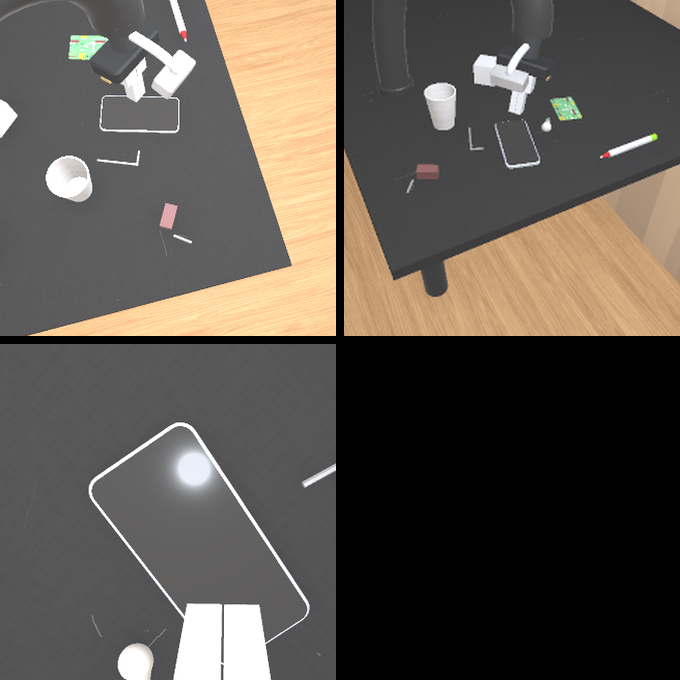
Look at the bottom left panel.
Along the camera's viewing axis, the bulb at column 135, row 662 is 19.3 cm out.
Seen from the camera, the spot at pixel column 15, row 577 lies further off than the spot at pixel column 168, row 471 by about 2.8 cm.
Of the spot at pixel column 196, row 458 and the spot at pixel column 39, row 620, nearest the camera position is the spot at pixel column 196, row 458.
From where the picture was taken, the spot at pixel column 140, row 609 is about 20.8 cm away.
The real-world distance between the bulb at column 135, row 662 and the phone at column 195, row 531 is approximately 8.6 cm.
